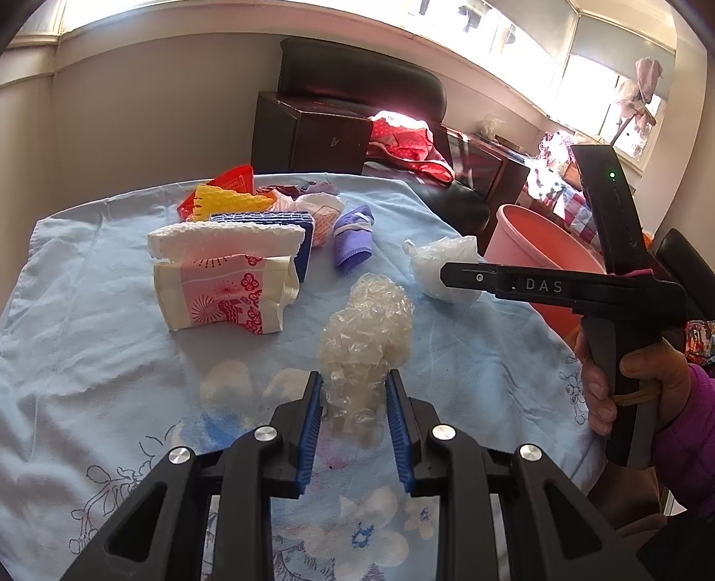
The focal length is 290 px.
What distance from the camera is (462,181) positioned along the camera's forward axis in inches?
41.46

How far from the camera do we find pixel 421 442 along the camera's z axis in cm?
7.2

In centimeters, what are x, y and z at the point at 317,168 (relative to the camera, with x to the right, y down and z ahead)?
(-9.3, -28.4, 63.0)

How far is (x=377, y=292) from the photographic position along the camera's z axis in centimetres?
14.2

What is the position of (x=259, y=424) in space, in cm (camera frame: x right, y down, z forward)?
(-5.3, 7.1, 13.6)

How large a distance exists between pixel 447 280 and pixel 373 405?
0.136 m

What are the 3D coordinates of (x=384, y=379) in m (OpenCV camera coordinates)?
(0.011, 0.035, 0.111)

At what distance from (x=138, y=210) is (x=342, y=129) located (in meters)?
0.481

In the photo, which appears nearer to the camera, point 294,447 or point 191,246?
point 294,447

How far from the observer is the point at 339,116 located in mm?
564

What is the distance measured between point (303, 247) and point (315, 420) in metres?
0.140

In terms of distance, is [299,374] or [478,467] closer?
[478,467]

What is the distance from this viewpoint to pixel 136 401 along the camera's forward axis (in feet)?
0.398

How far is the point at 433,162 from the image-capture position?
91.3 cm

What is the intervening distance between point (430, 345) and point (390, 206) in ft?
0.730

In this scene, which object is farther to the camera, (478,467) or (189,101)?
(189,101)

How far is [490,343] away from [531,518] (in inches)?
7.77

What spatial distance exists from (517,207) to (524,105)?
1.929m

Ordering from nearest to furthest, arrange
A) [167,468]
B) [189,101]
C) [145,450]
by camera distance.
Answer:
[167,468] → [145,450] → [189,101]

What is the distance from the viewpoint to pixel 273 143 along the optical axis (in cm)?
75.1

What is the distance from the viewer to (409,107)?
1.104m

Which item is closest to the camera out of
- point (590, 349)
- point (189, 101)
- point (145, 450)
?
point (145, 450)

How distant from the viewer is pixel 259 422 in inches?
5.41
